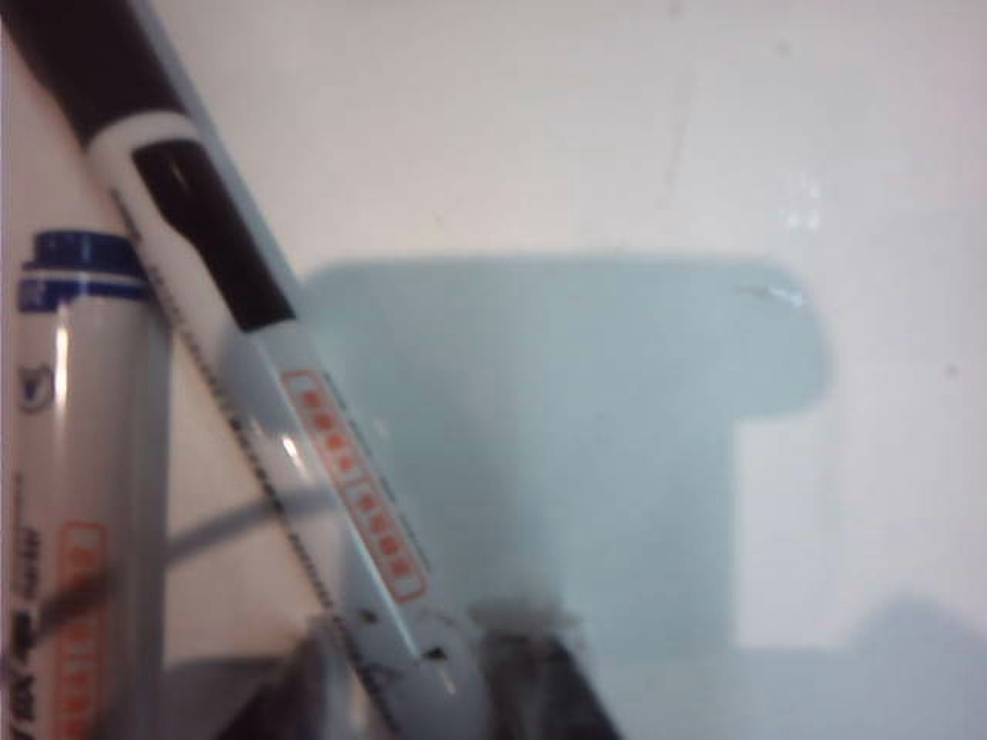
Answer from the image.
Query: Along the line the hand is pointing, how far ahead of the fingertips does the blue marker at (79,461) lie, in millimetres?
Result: About 8 millimetres, forward only.
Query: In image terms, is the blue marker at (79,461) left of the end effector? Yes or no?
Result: yes
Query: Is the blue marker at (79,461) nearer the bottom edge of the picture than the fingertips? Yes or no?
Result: No.
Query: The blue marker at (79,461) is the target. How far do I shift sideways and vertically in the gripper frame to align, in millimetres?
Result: Shift 46 millimetres left and 23 millimetres up.
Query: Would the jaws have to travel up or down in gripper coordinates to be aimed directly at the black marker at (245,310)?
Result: It's up.
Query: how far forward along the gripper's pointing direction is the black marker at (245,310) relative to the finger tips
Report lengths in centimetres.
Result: 2.0 centimetres in the pointing direction.
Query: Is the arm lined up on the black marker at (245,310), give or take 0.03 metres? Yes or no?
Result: no
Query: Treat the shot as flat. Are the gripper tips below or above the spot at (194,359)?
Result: In the shot, the gripper tips are below the spot at (194,359).
